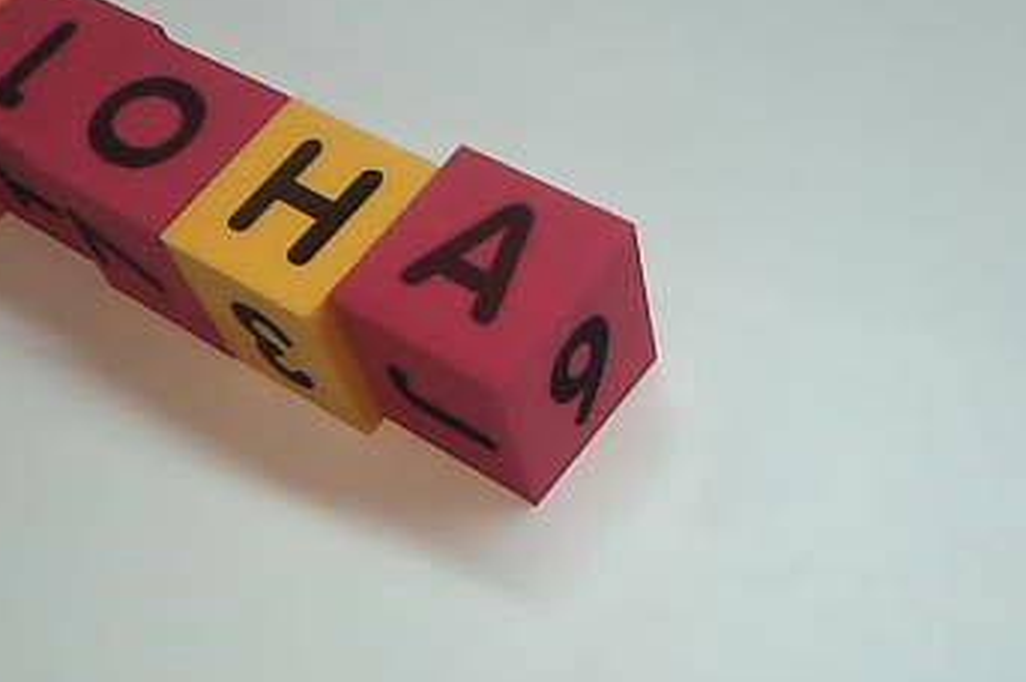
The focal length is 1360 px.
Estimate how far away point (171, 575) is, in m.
0.338
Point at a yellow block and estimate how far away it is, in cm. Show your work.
Position in the image: (309, 192)
Edge pixels: (251, 364), (367, 131)
Size in the image = sqrt((367 - 251)**2 + (364 - 131)**2) = 260 px
Physical size ~ 6.7 cm
Depth = focal length * physical size / size in the image = 1360 * 6.7 / 260 = 35.0 cm
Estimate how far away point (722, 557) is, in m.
0.311
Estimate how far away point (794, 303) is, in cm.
33.9
